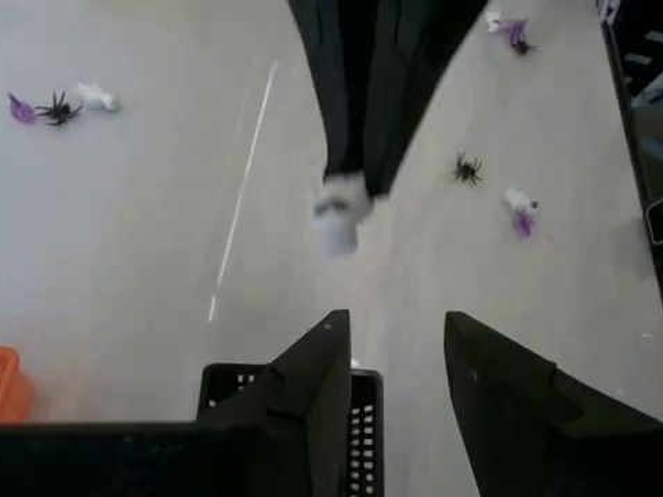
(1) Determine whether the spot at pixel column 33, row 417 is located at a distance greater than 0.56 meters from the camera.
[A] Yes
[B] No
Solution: B
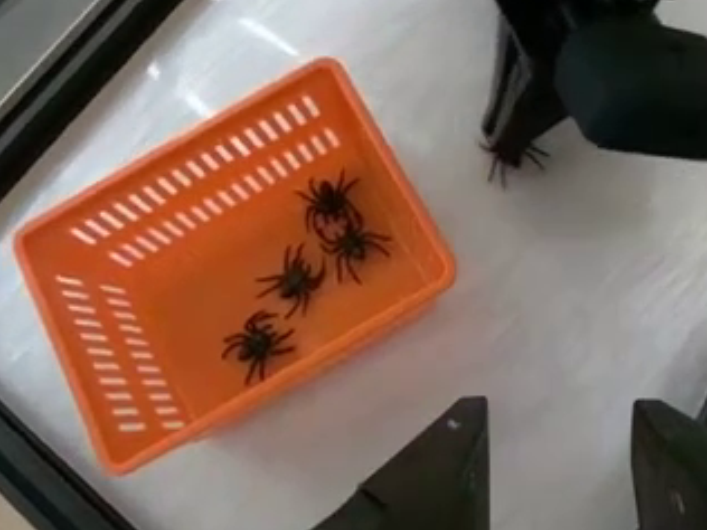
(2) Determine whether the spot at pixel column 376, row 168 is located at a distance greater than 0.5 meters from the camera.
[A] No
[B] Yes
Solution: A
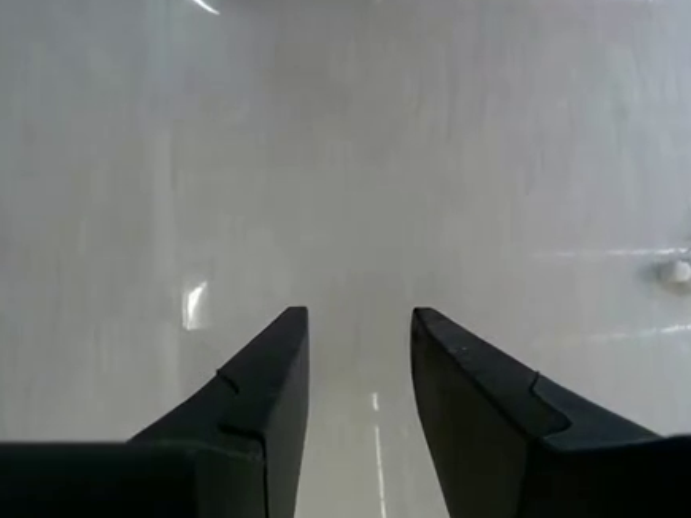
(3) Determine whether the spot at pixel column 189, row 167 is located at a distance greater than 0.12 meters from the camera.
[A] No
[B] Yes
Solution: B
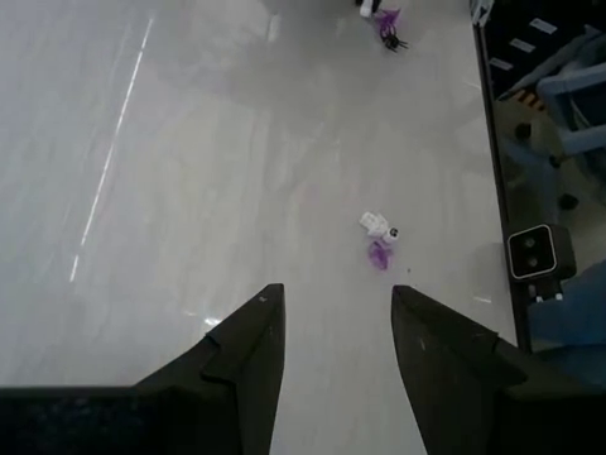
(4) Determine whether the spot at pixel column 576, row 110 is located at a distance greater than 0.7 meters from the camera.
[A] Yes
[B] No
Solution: A
